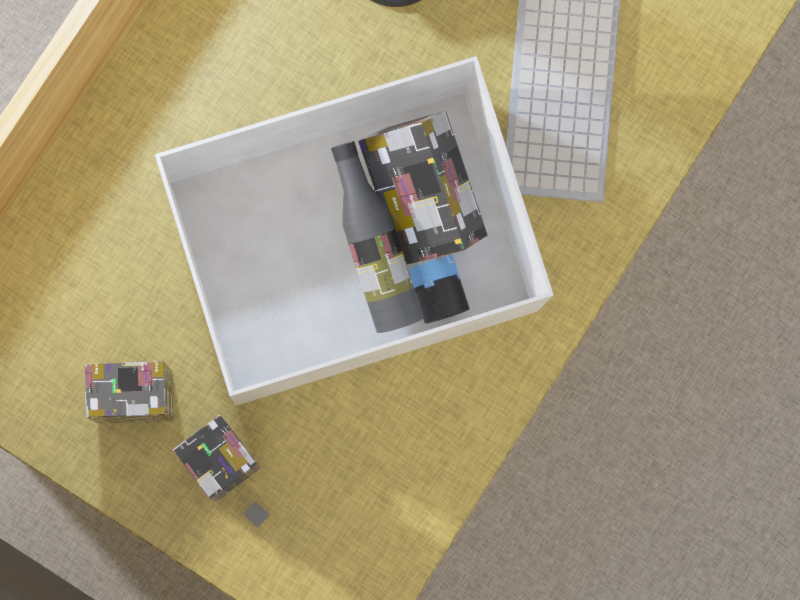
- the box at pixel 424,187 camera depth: 294 cm
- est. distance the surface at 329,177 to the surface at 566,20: 36 cm
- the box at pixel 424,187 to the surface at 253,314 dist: 30 cm
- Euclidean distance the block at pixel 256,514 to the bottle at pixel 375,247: 38 cm
